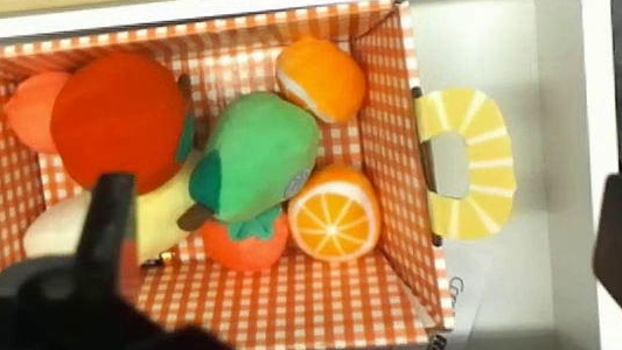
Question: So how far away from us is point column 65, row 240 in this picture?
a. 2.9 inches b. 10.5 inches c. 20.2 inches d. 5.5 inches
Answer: c.

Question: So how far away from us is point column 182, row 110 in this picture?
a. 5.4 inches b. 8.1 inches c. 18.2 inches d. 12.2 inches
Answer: c.

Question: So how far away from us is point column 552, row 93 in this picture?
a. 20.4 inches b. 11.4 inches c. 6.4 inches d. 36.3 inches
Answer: a.

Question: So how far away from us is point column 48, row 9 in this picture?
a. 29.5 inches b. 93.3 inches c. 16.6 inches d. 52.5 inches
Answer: c.

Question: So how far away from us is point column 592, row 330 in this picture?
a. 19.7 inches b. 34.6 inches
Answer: a.

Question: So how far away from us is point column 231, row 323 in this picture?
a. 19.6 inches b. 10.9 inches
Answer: a.

